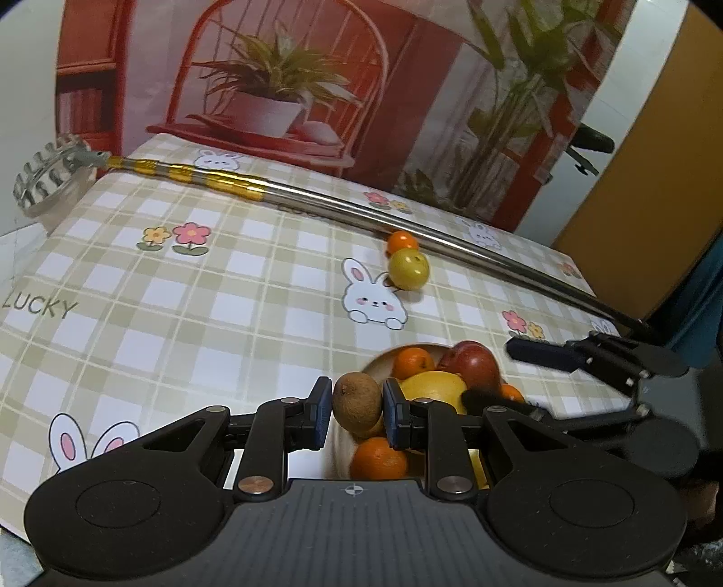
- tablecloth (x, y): (x=190, y=316)
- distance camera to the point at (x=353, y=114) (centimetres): 62.8
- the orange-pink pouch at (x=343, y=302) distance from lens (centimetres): orange-pink pouch not visible
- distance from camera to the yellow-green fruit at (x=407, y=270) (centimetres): 35.6
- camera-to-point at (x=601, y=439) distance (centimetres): 12.2
